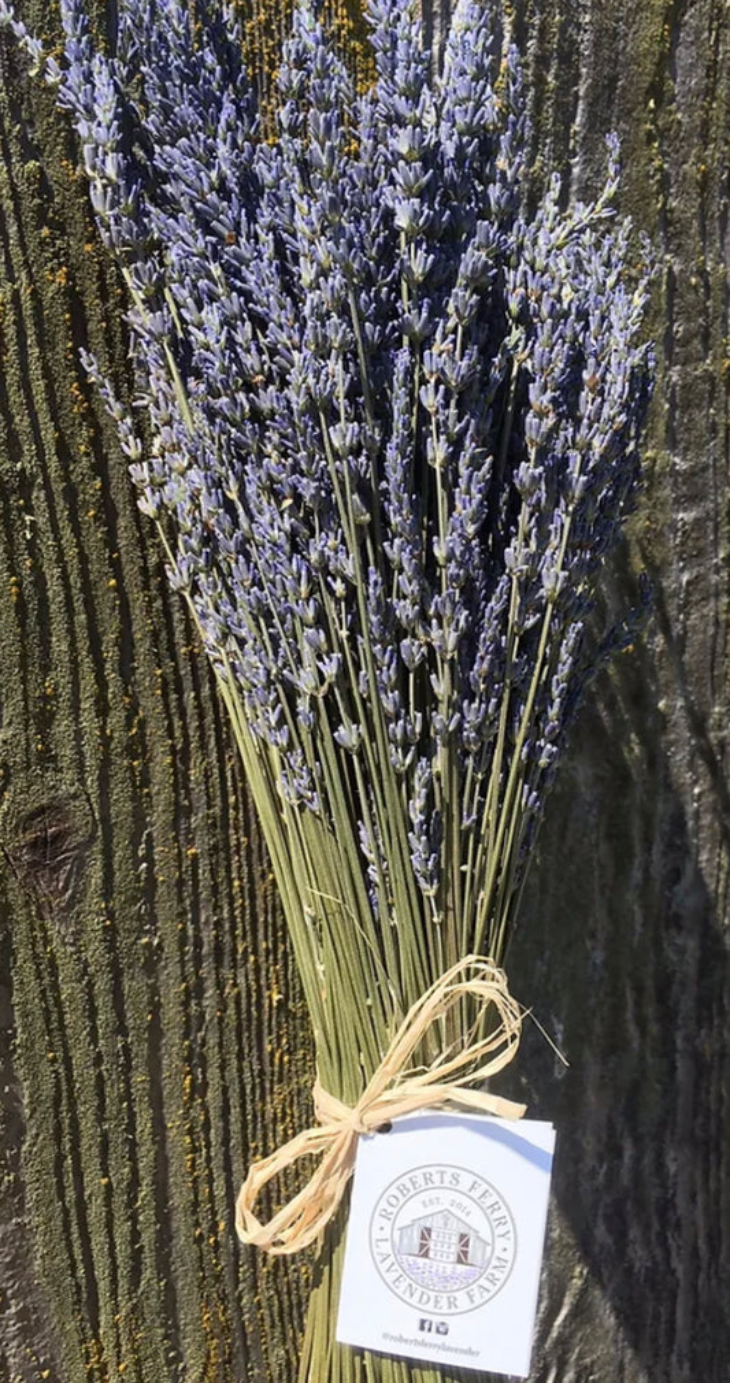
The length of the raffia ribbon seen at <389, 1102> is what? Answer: around 0.103 m
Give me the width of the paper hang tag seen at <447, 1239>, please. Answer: around 0.054 m
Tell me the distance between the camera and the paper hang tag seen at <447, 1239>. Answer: around 0.505 m
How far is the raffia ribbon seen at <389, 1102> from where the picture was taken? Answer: around 0.508 m
